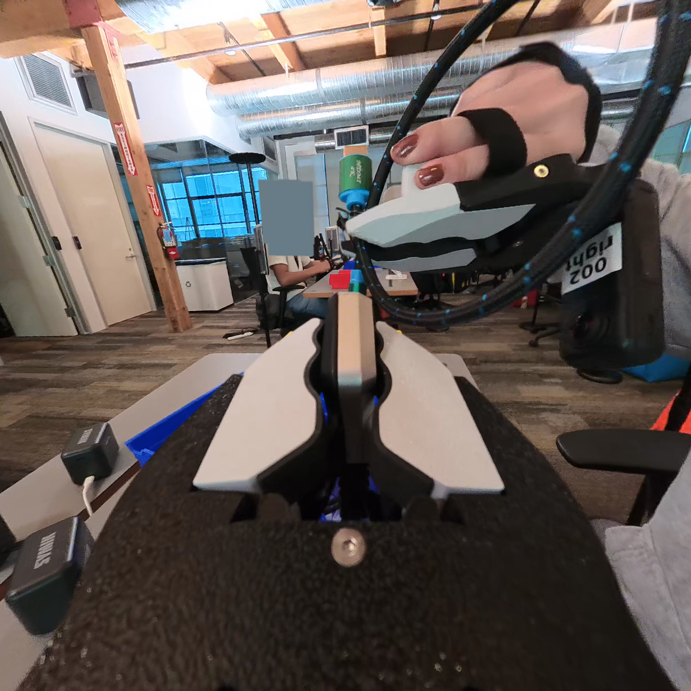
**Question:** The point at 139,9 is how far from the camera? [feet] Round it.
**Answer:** 7 ft

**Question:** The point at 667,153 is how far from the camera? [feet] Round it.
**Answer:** 14 ft

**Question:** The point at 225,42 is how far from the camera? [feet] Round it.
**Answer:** 12 ft

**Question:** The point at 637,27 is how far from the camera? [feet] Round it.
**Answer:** 11 ft

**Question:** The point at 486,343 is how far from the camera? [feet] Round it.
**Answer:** 9 ft

